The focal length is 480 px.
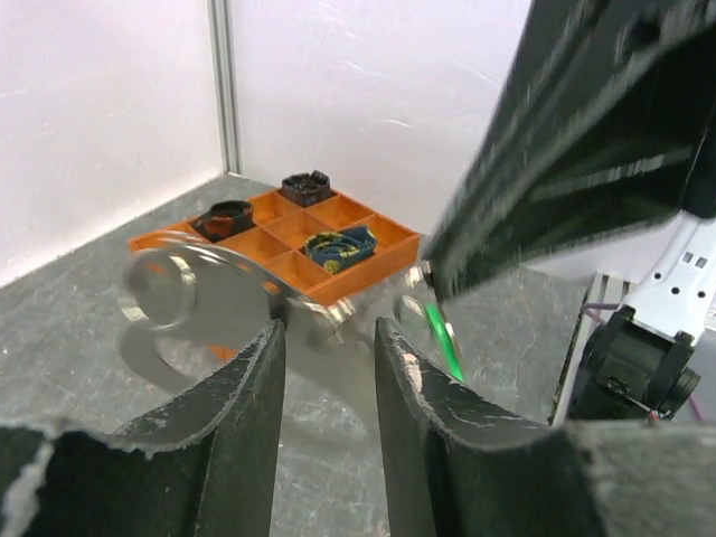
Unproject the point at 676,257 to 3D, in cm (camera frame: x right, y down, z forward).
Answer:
(27.5, -0.9, 42.8)

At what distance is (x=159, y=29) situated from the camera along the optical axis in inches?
30.39

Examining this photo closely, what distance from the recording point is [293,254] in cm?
68.3

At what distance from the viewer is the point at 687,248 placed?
42.5 centimetres

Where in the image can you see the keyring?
(189, 298)

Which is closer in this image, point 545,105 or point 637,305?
point 545,105

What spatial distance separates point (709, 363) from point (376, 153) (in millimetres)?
567

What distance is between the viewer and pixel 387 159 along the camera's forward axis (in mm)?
845

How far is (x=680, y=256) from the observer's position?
0.426 meters

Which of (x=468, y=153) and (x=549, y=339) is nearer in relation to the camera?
(x=549, y=339)

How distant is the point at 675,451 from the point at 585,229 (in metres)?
0.136

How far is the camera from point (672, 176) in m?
0.148

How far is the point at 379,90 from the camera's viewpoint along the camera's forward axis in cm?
79.2

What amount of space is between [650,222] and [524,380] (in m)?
0.455

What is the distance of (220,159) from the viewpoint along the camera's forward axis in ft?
3.262

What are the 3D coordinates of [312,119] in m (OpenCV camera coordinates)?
(-0.084, -0.272, 0.879)

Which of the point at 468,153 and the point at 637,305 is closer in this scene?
the point at 637,305

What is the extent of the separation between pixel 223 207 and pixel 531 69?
25.51 inches
